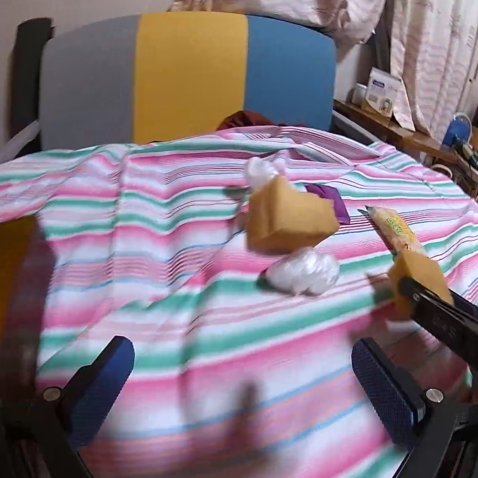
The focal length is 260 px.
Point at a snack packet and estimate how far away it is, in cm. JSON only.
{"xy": [391, 225], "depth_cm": 30.7}
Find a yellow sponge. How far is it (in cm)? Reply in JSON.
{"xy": [287, 219], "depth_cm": 21.6}
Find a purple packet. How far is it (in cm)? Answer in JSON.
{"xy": [339, 206], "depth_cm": 31.3}
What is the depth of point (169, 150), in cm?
37.3
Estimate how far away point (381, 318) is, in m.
0.219
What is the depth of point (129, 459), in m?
0.114
